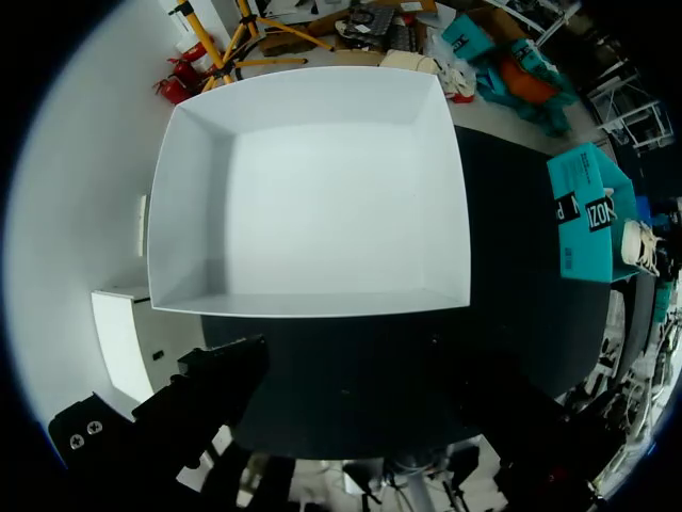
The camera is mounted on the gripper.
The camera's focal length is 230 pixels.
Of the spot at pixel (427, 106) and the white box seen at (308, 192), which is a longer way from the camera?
The white box seen at (308, 192) sits farther back.
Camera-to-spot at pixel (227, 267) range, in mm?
Around 340 millimetres.
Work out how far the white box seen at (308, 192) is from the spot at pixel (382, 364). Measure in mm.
Straight line: 304 millimetres.
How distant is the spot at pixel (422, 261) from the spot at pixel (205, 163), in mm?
roughly 411 millimetres
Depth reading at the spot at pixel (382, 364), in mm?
It's about 346 millimetres away.
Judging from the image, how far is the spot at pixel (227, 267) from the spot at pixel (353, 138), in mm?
Best guess: 302 millimetres.
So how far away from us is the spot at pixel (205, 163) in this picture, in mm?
Depth: 313 millimetres.
